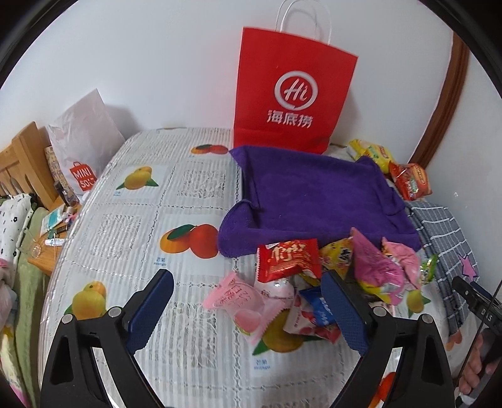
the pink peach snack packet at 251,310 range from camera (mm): 176
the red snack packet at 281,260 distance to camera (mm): 206
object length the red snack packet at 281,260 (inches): 3
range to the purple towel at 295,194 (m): 0.33
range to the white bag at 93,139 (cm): 32
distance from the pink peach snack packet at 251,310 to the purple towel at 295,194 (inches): 8
